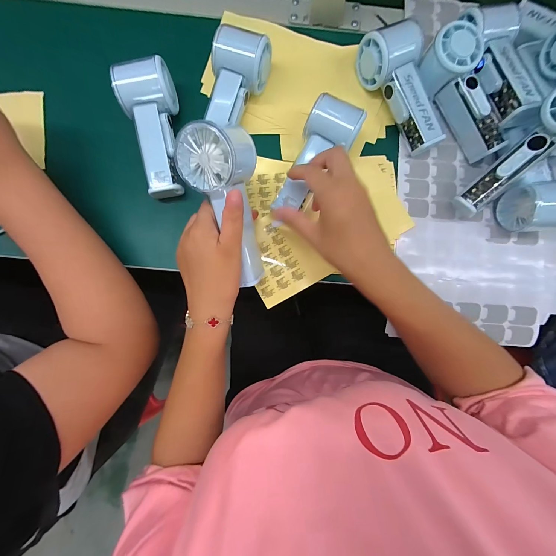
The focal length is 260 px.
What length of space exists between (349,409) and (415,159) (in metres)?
0.324

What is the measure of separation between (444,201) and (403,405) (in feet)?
0.875

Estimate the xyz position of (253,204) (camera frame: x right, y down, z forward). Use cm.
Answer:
(-3.2, -9.5, 32.7)

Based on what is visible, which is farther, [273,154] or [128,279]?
[273,154]

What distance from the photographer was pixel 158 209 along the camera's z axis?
1.155ft

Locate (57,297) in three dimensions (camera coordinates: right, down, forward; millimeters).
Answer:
(-224, 20, 253)

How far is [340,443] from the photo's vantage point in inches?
8.31

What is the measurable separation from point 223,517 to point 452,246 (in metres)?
0.373

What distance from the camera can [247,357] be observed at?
0.526 meters

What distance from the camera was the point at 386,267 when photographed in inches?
9.27

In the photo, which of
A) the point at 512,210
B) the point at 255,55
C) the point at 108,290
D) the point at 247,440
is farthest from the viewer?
the point at 512,210

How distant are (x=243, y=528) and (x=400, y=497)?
0.358ft

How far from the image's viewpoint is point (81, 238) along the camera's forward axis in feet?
0.838

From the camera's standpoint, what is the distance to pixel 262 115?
337 millimetres

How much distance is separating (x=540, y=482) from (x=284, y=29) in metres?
0.524

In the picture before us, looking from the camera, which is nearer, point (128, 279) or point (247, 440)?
point (247, 440)

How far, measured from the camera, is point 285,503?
188 mm

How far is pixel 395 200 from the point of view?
34.1 centimetres

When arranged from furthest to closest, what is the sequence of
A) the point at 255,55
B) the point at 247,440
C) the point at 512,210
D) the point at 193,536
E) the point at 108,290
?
1. the point at 512,210
2. the point at 255,55
3. the point at 108,290
4. the point at 247,440
5. the point at 193,536

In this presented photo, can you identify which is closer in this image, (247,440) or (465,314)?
(247,440)

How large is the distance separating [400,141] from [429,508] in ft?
1.254

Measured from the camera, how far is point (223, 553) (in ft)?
0.550

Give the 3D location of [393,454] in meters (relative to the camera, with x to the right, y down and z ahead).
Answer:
(0.084, 0.128, 0.189)
